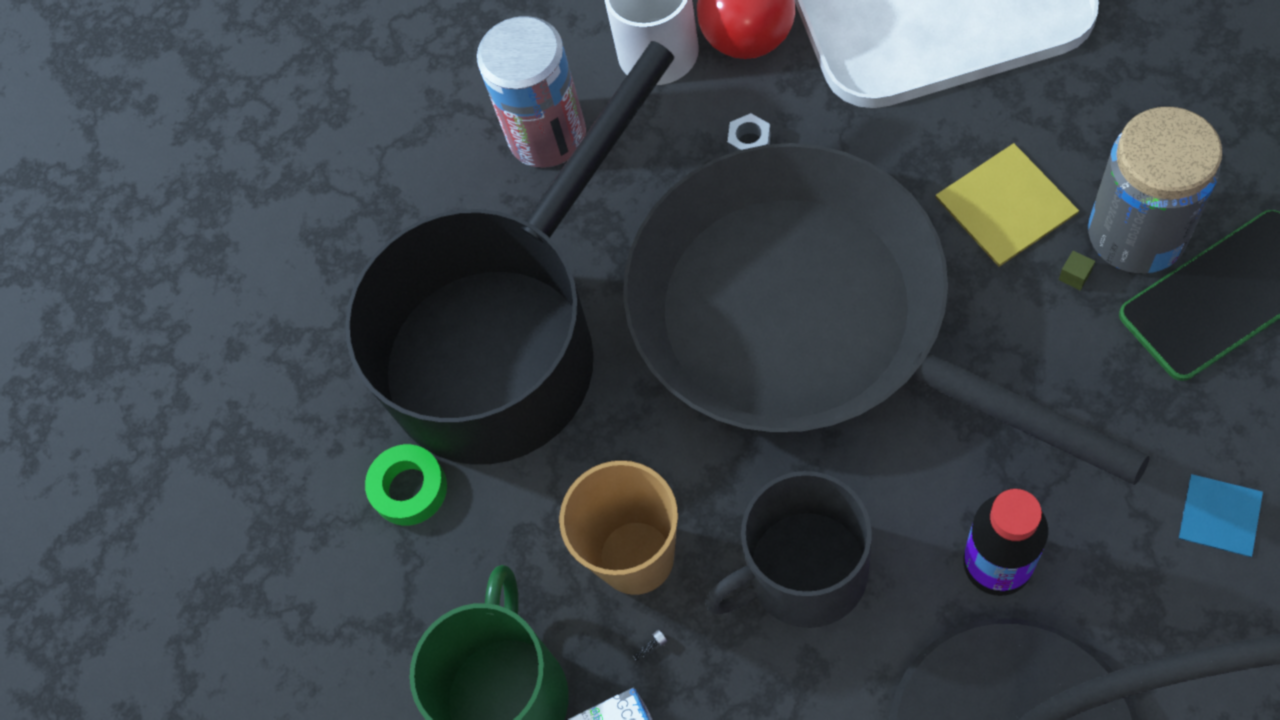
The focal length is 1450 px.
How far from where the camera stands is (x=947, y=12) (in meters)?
1.206

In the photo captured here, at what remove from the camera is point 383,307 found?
3.640 ft

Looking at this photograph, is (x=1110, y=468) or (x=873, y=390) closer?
(x=1110, y=468)

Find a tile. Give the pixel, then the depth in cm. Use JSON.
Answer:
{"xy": [1221, 515], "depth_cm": 101.0}

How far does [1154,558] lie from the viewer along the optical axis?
100.6cm

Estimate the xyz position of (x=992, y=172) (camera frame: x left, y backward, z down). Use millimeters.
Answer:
(-277, -1139, -147)

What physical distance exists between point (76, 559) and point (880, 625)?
1.985 feet

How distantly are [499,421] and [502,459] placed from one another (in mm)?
74

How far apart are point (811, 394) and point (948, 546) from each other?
150 mm

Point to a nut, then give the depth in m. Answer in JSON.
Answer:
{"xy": [746, 128], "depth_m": 1.179}

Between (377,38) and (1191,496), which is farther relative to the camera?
(377,38)

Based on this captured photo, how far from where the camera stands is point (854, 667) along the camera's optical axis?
100.1 centimetres

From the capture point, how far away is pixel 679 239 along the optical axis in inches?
44.81

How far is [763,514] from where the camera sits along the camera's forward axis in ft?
3.305

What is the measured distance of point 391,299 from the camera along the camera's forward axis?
111.6cm

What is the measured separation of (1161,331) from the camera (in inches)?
41.90

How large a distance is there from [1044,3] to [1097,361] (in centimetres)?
32.2

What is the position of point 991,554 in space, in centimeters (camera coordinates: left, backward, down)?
(-22.7, -93.8, 12.6)

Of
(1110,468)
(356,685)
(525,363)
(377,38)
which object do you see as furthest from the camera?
(377,38)
